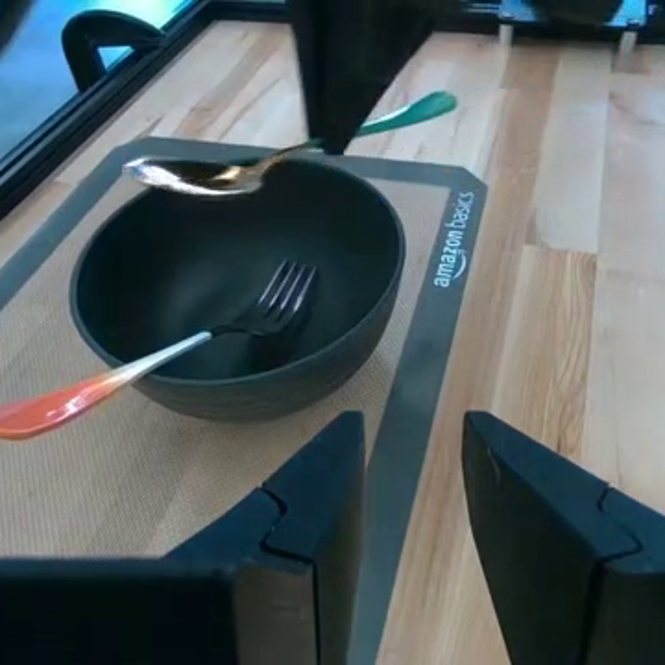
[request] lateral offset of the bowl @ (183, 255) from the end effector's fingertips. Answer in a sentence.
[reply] Relative to the jaws, the side-to-side position of the bowl is 0.107 meters to the left.
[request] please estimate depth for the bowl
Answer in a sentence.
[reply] The bowl sits 0.322 meters from the camera.
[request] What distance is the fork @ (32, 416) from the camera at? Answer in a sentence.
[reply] The range from the camera to the fork is 0.183 meters.
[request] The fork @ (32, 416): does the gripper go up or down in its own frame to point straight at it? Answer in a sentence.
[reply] To aim directly at the fork @ (32, 416), the end effector must shift, in its own frame, down.
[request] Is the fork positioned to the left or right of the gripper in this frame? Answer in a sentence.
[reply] With respect to the fingers, the fork is located on the left.
